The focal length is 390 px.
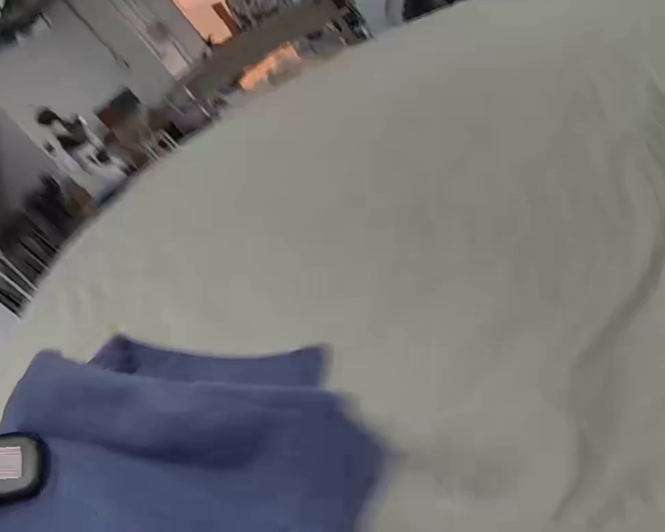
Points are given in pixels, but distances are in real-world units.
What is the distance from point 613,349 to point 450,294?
83mm

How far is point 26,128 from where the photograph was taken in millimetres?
3845

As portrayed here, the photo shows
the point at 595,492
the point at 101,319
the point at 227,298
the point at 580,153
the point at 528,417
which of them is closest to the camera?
the point at 595,492

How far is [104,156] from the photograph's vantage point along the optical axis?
11.400 feet

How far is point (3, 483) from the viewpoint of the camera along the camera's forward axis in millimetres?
118

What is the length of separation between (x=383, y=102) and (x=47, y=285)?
952mm

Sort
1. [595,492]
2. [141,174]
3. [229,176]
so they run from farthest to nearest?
[141,174], [229,176], [595,492]

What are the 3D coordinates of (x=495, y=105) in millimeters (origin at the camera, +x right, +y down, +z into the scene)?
(137, -144, 305)

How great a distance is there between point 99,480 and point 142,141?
479.9 cm

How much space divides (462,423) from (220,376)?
144 millimetres

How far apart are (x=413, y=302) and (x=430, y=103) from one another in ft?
0.84

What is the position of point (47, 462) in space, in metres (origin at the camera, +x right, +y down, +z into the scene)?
(-0.137, 0.086, 0.134)

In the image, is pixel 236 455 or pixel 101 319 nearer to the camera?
pixel 236 455

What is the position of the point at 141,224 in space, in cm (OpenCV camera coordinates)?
(-32.5, -8.6, 62.2)

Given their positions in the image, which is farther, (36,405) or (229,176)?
(229,176)

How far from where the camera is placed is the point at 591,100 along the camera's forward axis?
0.817ft

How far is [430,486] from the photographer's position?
0.406 ft

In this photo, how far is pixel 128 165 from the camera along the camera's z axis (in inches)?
142.84

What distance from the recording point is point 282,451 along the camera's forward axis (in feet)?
0.42

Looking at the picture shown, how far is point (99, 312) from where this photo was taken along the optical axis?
44.2 centimetres

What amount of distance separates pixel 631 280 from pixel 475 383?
0.288ft

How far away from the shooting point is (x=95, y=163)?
3404 mm

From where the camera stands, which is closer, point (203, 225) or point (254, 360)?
point (254, 360)
